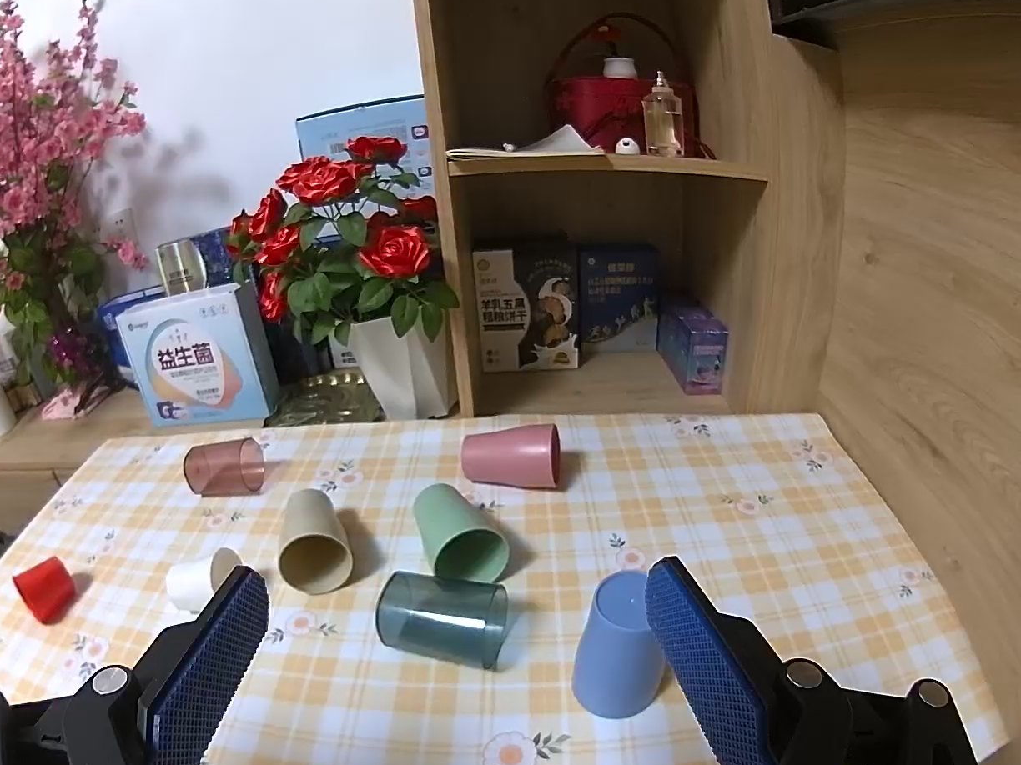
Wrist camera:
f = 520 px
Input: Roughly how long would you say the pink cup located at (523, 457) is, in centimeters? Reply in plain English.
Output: The maximum extent of the pink cup located at (523, 457) is roughly 11.0 centimeters.
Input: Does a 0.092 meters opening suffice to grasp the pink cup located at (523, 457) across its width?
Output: Yes.
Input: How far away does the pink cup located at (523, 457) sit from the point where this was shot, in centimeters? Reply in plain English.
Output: The pink cup located at (523, 457) is at a depth of 55.2 centimeters.
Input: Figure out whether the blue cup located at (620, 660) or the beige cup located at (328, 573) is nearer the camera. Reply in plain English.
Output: Of the blue cup located at (620, 660) and the beige cup located at (328, 573), the one nearer the lens is the blue cup.
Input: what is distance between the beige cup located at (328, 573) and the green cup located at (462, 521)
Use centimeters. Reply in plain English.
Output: The distance of the beige cup located at (328, 573) from the green cup located at (462, 521) is about 15.4 centimeters.
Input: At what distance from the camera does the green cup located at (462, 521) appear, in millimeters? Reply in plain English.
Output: The distance between the lens and the green cup located at (462, 521) is 445 millimeters.
